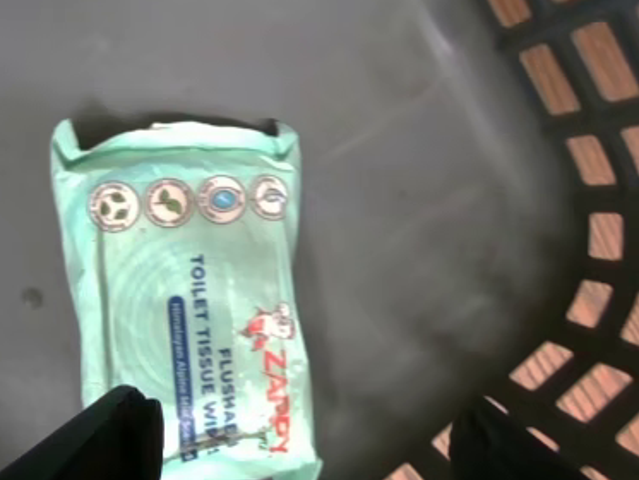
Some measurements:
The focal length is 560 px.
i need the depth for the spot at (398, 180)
roughly 20 cm
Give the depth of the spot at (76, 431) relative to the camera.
roughly 8 cm
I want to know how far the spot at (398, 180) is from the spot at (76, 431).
roughly 15 cm
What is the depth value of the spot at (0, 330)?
roughly 17 cm
